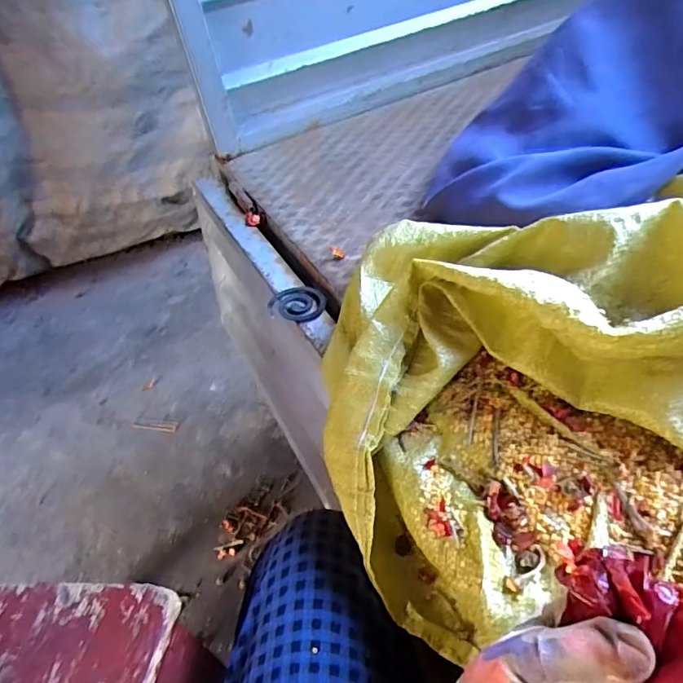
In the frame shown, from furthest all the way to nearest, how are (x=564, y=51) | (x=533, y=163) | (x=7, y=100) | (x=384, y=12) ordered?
(x=7, y=100) > (x=384, y=12) > (x=564, y=51) > (x=533, y=163)

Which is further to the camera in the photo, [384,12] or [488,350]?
[384,12]

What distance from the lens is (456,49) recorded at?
94.1cm

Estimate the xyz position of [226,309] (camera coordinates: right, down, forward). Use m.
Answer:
(-0.242, -0.068, 1.067)

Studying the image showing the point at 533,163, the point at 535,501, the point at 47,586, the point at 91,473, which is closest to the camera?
the point at 535,501

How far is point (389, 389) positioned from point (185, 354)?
3.945 feet

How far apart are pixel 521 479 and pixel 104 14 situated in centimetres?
150.1

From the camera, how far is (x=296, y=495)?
1.08 metres

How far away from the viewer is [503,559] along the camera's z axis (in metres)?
0.34

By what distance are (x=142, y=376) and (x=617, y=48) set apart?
138.3 centimetres

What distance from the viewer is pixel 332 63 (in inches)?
34.77

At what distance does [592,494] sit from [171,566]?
90.1 cm

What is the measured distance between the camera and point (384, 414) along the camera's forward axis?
1.382ft

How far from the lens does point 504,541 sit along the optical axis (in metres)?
0.35

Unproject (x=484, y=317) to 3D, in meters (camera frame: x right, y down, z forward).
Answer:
(0.123, -0.021, 0.435)

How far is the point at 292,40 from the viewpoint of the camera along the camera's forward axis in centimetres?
82.9

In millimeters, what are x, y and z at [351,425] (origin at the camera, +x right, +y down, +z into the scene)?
(9, 71, 429)

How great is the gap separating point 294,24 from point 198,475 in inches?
36.55

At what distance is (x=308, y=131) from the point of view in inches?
36.29

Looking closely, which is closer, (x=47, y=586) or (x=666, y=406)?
(x=666, y=406)

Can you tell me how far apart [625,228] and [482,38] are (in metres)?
0.72

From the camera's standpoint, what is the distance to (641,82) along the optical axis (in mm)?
617

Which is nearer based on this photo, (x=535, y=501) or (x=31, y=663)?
(x=535, y=501)
